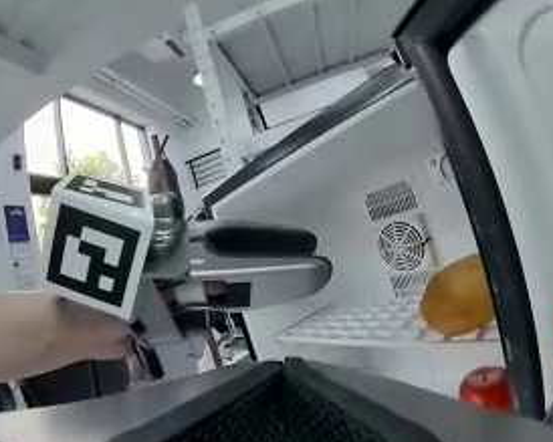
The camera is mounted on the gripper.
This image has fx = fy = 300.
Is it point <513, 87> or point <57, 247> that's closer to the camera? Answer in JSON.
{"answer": "point <513, 87>"}
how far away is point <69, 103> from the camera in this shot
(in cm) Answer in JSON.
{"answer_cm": 438.4}
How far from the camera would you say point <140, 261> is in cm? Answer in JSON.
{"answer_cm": 16.5}
